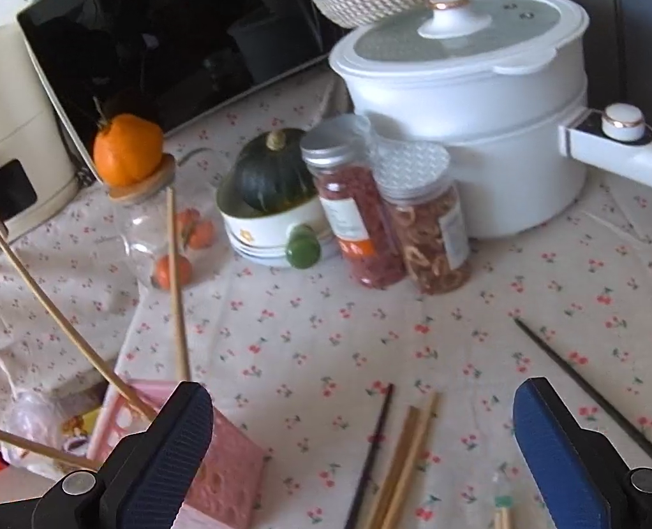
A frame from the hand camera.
- the loose chopsticks at x=383, y=500 distance from viewpoint (cm): 28
- the table at x=650, y=334 depth estimate (cm): 29
- estimated depth of pixel x=538, y=327 (cm): 34
- camera range to pixel x=198, y=34 (cm): 52
- more distant of pixel x=323, y=61 / pixel x=638, y=305: pixel x=323, y=61
- the loose chopsticks at x=383, y=500 → the table at x=650, y=334 length (cm): 23
- pixel x=377, y=76 z-depth (cm): 34
- pixel x=614, y=323 depth value (cm): 31
